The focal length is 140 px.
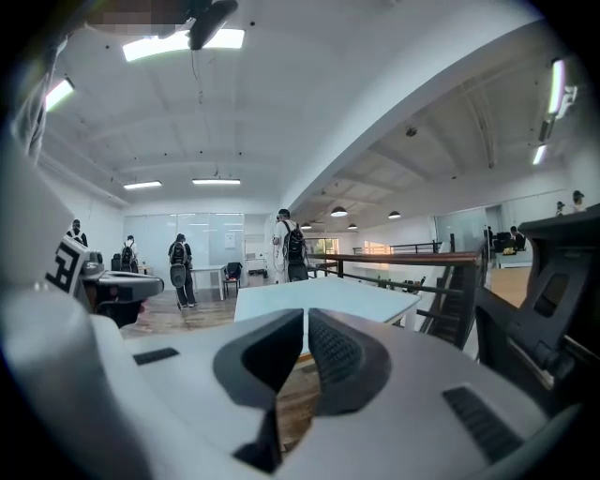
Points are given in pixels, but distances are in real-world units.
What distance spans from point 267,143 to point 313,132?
1599 millimetres

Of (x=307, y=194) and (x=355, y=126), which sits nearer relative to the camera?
(x=355, y=126)

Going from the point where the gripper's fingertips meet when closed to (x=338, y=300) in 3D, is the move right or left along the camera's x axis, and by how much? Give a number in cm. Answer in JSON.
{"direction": "right", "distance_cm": 21.9}

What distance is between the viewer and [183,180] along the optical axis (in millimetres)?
3652

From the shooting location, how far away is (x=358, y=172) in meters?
4.453

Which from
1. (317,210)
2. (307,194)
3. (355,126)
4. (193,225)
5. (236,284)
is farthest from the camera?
(317,210)

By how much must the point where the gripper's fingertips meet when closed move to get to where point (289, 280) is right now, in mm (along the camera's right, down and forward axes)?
(-217, 561, 1862)

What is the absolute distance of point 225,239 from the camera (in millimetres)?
4123

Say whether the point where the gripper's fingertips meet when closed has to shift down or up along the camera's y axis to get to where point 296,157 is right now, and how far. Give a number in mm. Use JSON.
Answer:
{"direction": "up", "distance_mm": 1824}

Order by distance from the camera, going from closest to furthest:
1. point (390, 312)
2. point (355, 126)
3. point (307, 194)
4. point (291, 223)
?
1. point (390, 312)
2. point (355, 126)
3. point (291, 223)
4. point (307, 194)

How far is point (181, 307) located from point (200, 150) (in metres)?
3.807

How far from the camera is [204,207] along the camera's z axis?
3.941m

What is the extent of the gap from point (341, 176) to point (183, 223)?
17.592ft

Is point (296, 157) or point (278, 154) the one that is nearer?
point (296, 157)

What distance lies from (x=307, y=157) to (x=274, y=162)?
1.766 metres

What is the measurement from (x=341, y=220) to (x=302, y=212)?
6.917ft

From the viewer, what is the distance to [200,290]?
3516mm

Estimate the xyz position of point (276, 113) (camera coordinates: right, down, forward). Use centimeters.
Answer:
(-57.6, -248.6, 226.3)

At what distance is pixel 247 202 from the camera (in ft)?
14.726

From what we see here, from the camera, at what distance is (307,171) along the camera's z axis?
2.379 m

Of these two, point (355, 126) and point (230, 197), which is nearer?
point (355, 126)

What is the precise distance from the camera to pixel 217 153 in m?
3.118

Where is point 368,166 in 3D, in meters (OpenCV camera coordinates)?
(2.080, -2.330, 4.083)

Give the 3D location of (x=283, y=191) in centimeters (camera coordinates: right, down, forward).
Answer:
(-62.2, -135.7, 399.8)

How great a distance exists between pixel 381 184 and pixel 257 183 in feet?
15.448

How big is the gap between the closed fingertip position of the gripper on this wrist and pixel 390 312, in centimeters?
69.4

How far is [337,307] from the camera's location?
72.9 cm
